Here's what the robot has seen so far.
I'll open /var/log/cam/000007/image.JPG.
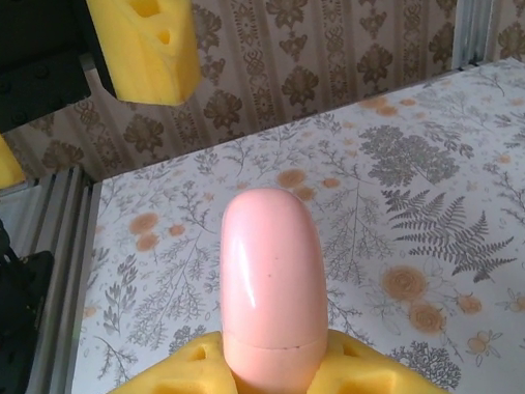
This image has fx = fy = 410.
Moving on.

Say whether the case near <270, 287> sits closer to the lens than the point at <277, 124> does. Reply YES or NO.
YES
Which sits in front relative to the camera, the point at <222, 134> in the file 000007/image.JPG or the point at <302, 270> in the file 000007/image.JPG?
the point at <302, 270> in the file 000007/image.JPG
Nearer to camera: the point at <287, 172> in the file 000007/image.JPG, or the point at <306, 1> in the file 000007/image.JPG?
the point at <287, 172> in the file 000007/image.JPG
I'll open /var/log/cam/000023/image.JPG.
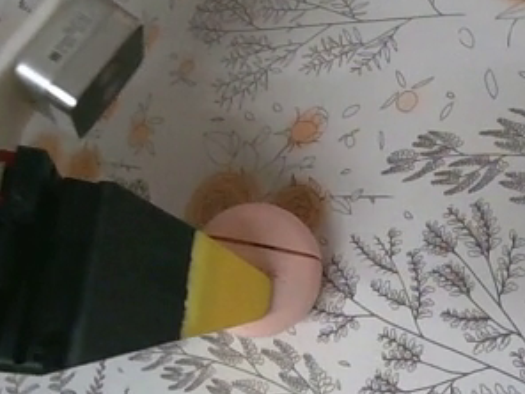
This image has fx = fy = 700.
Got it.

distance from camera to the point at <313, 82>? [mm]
approx. 311 mm
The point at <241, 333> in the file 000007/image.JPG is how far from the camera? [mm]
approx. 71 mm
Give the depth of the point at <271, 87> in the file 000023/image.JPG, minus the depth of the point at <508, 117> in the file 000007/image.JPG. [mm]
-220 mm
